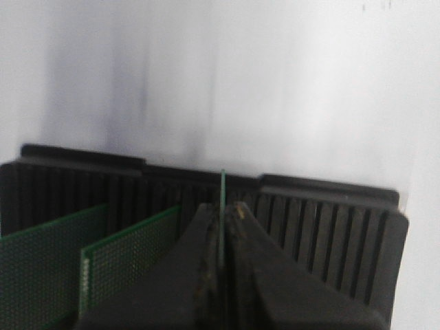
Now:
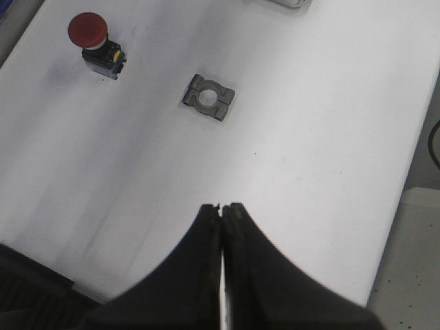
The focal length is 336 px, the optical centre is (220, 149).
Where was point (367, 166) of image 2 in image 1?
out of view
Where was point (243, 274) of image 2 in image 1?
on the gripper
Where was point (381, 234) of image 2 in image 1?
out of view
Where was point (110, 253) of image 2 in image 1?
[179, 107]
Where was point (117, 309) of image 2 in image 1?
on the gripper
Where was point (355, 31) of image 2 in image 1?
out of view
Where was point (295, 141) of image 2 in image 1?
out of view
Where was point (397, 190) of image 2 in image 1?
out of view
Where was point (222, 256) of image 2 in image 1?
on the gripper
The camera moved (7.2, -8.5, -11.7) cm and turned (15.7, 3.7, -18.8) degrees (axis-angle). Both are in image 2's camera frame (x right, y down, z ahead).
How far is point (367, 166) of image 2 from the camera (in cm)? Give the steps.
In image 1: out of view, so can't triangulate
Estimated depth ≈ 38.4 cm
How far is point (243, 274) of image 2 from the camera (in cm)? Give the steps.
In image 1: it moves with the camera, so can't triangulate
Estimated depth ≈ 8.1 cm
